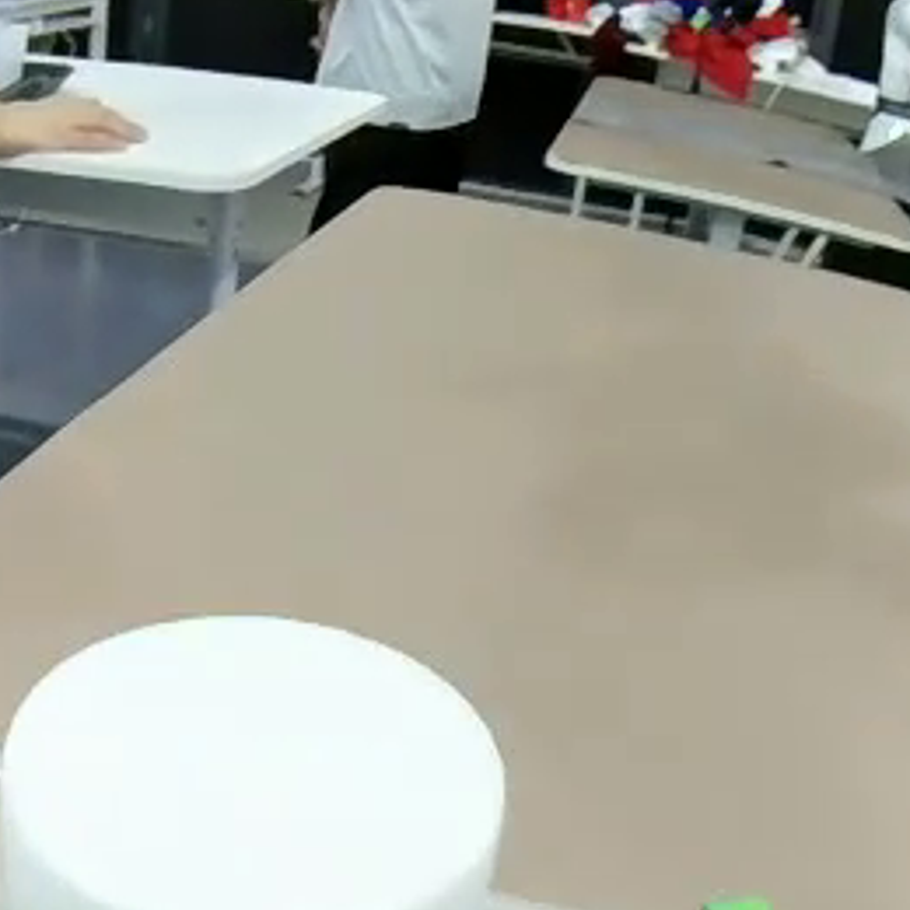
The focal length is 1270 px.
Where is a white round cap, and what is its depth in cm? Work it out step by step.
Position in the image: (250, 803)
Opposite edges: (5, 826), (498, 826)
Apparent size = 498 − 5 = 493 px
Real size ≈ 4.7 cm
Distance from the camera = focal length × real size / apparent size = 1270 × 4.7 / 493 = 12.1 cm
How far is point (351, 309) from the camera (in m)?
0.787
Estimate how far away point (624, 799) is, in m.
0.403
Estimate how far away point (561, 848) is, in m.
0.381
